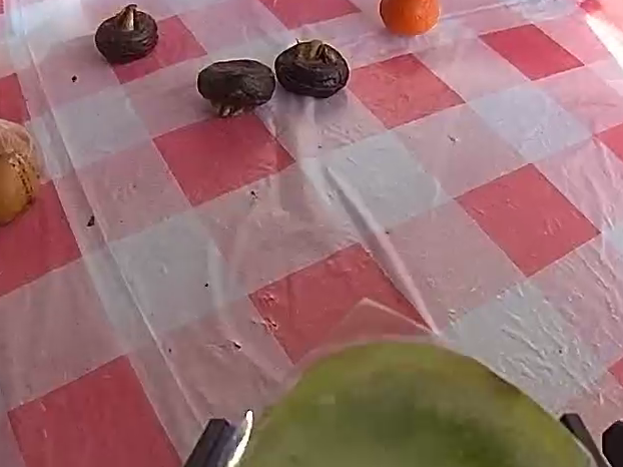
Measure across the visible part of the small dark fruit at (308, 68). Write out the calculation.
Physical size: about 4.0 cm
Edges: (275, 68), (349, 68)
Size in the image = 349 - 275 = 74 px
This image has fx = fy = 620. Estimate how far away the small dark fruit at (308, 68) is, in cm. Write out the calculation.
Distance = focal length * physical size / size in the image = 620 * 4.0 / 74 = 33.5 cm
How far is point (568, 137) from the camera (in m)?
0.347
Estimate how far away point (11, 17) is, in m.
0.319
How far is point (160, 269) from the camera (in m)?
0.254
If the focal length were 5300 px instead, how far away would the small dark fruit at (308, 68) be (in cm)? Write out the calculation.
Distance = focal length * physical size / size in the image = 5300 * 4.0 / 74 = 286.5 cm
